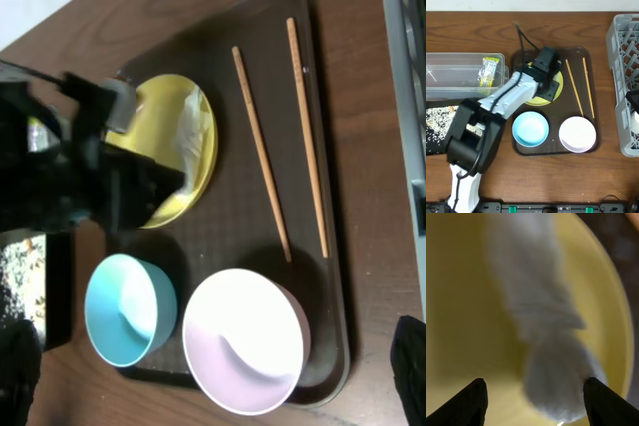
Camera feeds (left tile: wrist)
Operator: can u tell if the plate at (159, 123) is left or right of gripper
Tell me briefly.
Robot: Relative to the end effector, the plate at (159, 123) falls on the left.
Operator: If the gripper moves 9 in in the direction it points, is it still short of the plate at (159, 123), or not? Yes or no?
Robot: yes
